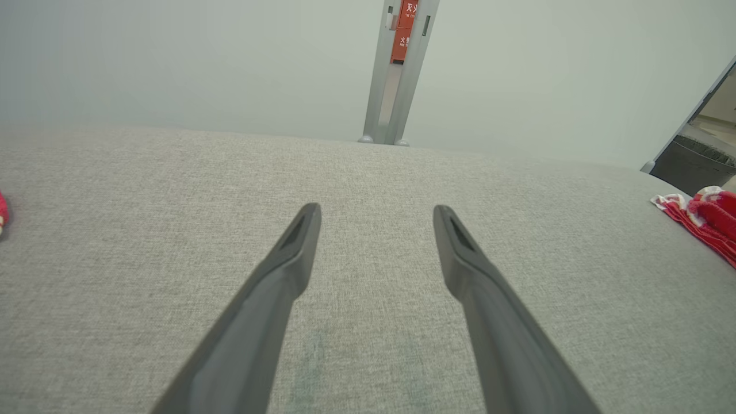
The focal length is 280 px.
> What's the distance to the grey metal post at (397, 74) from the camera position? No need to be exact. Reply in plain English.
The estimated depth of the grey metal post at (397, 74) from the camera is 59 cm.
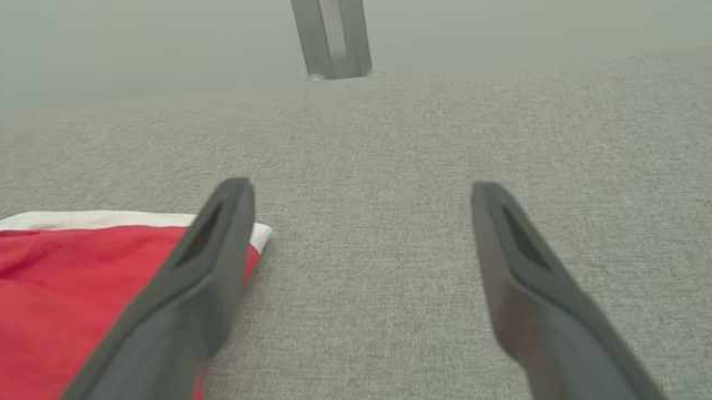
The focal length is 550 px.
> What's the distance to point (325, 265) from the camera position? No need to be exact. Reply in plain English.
The estimated depth of point (325, 265) from the camera is 27 cm.
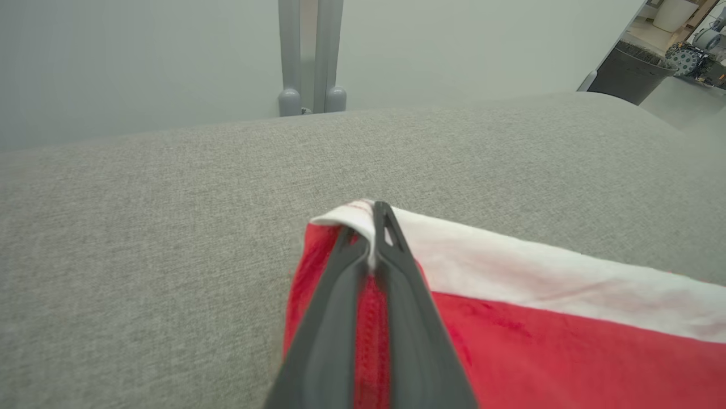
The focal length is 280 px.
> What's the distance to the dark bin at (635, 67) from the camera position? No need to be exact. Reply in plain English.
The estimated depth of the dark bin at (635, 67) from the camera is 89 cm.
